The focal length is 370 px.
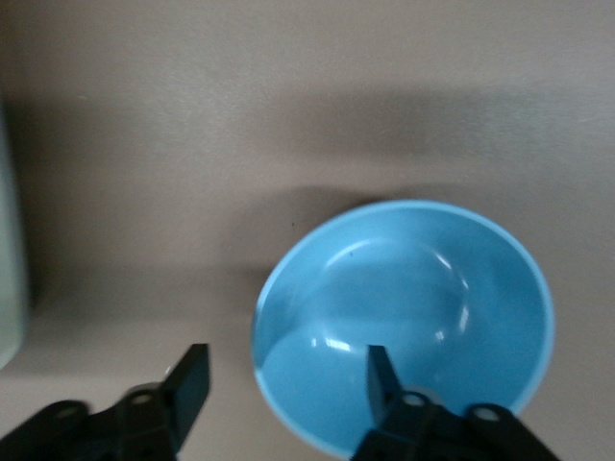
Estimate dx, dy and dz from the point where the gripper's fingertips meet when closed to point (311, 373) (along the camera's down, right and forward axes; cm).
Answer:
(1.2, 1.1, 3.6)

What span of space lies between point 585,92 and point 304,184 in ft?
0.491

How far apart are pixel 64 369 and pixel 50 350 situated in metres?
0.015

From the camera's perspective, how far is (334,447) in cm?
18.4

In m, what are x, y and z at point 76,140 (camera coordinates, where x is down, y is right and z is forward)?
(-0.048, -0.120, 0.190)

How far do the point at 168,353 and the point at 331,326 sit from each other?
0.102 m

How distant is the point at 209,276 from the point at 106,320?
0.229 feet

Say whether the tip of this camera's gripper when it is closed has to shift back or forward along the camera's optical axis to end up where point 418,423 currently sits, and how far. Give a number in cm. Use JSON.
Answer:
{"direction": "back", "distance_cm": 6.4}

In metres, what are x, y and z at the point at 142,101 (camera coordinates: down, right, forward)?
(-0.067, -0.084, 0.185)

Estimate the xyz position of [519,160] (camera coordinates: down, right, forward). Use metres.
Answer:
(-0.039, 0.111, 0.196)

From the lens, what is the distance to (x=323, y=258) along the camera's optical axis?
200 mm

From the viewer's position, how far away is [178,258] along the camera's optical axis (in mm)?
209

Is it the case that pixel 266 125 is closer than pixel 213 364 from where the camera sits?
Yes

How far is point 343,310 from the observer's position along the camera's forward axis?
210 mm

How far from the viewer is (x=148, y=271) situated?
21.1 centimetres

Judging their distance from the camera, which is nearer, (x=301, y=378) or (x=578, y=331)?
(x=301, y=378)

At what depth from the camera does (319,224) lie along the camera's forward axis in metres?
0.205

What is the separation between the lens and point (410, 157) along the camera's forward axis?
0.639 feet

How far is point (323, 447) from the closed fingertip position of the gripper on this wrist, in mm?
50

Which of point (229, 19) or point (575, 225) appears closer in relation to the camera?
point (229, 19)

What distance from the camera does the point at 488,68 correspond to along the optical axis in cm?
18.3

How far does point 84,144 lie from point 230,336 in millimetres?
132

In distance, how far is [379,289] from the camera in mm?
208

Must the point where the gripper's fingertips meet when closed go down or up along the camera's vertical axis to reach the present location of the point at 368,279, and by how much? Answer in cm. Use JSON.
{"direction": "up", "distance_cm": 3.7}

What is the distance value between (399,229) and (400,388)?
0.093 meters
